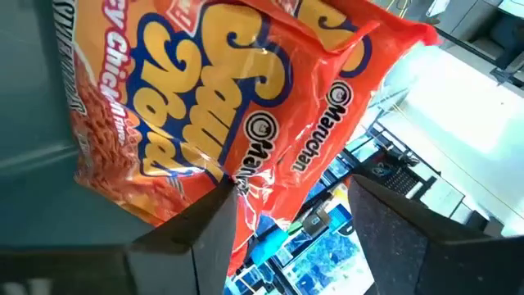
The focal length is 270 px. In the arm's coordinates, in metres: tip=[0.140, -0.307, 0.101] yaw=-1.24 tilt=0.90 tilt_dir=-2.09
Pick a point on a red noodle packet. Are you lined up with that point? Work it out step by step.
Red noodle packet: pixel (237, 106)
Where the gripper would land if lowered vertically: (154, 50)
Gap right in the image ≈ 0.000 m
Gap up in the image ≈ 0.027 m (measured parallel to the ground, though from here the point appears below the landing spot)
Image right, in the arm's axes = (cos(yaw), sin(yaw)) = (cos(-1.24), sin(-1.24)) = (0.325, -0.946)
Image up, in the arm's axes = (-sin(yaw), cos(yaw)) = (0.946, 0.325)
Move = gap right · image right + gap up · image up = 0.000 · (0.325, -0.946) + 0.027 · (0.946, 0.325) = (0.026, 0.009) m
Target = tip + move = (0.140, -0.307) + (0.026, 0.009) = (0.166, -0.298) m
Distance to move = √(0.026² + 0.009²) = 0.028 m
Lined up (within 0.02 m)? 0.028 ≥ 0.02, so no
